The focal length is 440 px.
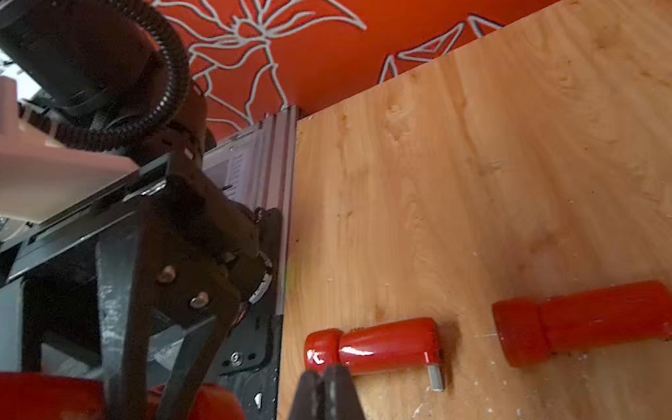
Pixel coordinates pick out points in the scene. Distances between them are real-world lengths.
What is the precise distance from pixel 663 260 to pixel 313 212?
1.215ft

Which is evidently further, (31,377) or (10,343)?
(10,343)

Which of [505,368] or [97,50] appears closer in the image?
[97,50]

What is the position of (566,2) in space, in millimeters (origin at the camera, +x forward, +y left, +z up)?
(579, -315, 267)

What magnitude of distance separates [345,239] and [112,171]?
37.9 centimetres

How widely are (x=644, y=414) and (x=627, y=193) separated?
6.85 inches

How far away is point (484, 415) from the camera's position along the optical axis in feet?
1.232

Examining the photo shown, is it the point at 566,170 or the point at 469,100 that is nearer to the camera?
the point at 566,170

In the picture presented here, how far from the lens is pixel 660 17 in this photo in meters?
0.493

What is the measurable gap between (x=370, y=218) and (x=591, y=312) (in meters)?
0.252

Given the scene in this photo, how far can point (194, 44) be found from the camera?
25.97 inches

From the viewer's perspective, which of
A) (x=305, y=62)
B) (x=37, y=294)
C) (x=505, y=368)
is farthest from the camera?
(x=305, y=62)

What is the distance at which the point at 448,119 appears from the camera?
566mm

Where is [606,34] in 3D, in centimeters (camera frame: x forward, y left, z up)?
(51.6, -32.7, 20.0)

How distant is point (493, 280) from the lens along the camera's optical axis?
0.429m

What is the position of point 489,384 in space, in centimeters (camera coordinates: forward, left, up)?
(38.5, -12.4, -12.8)

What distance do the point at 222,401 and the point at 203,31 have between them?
1.900ft

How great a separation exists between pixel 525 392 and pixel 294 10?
52.9 cm

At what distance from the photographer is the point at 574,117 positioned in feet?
1.571

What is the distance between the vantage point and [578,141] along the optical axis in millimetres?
462

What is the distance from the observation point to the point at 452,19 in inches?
25.61

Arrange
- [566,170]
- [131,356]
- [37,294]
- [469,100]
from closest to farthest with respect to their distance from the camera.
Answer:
[131,356], [37,294], [566,170], [469,100]

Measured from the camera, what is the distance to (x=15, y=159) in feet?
0.465
